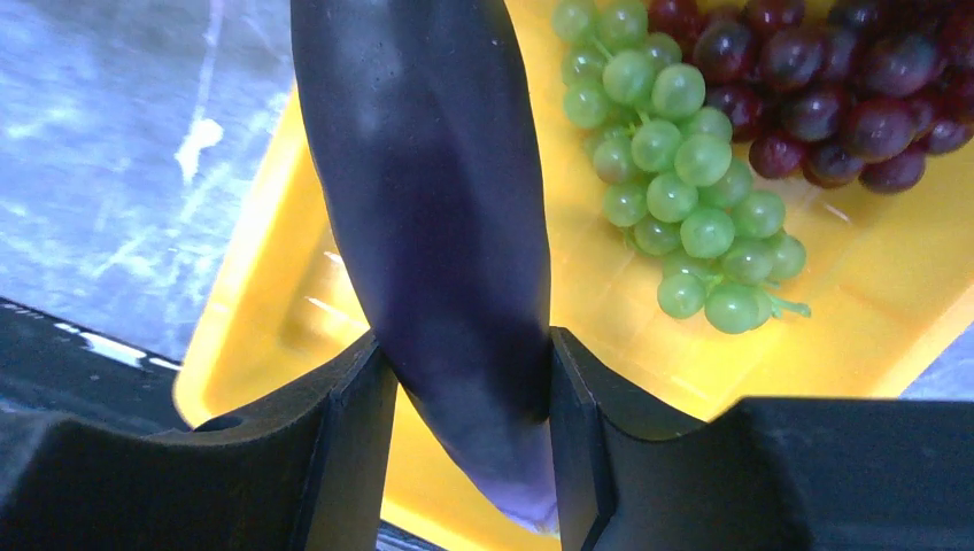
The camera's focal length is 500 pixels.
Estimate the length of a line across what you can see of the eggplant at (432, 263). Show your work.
Physical size ~ 4.1 cm
Opposite edges: (350, 278), (548, 244)
Apparent size = sqrt((548 - 350)**2 + (278 - 244)**2) = 201 px
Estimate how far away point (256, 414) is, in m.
0.080
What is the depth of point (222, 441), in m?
0.058
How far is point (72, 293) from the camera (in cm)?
26.4
